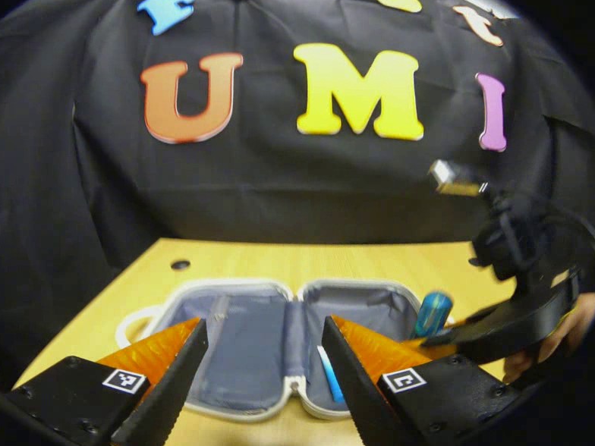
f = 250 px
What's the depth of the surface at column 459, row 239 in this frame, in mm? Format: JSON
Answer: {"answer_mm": 674}
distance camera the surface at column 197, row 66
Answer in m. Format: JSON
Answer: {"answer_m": 0.472}
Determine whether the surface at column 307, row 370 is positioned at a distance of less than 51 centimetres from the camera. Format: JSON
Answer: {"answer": true}
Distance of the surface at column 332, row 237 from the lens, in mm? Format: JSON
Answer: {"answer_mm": 654}
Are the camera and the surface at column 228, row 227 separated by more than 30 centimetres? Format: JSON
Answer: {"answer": true}
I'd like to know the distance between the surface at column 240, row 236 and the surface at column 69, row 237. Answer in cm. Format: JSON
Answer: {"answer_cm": 54.9}
